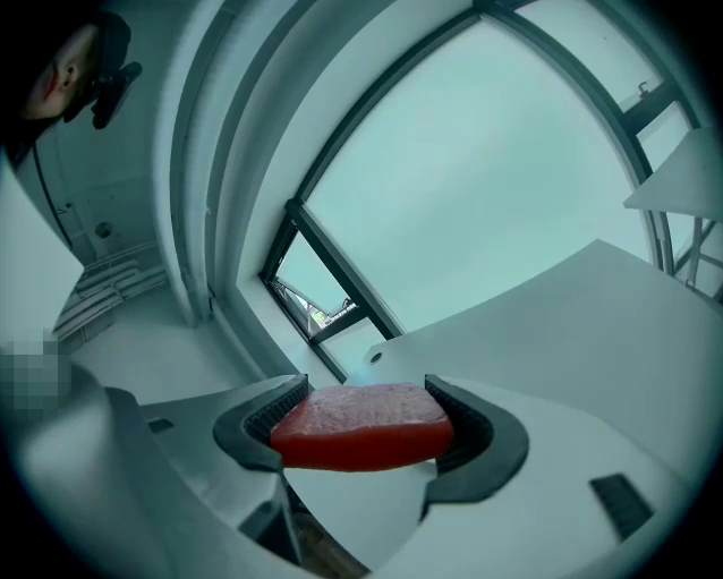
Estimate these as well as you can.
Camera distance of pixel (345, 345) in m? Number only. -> 1.438
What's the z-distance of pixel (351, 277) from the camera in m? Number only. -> 1.041
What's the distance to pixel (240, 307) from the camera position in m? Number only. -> 1.586
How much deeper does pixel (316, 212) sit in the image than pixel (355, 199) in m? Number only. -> 0.166
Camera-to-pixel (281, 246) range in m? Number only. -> 1.280
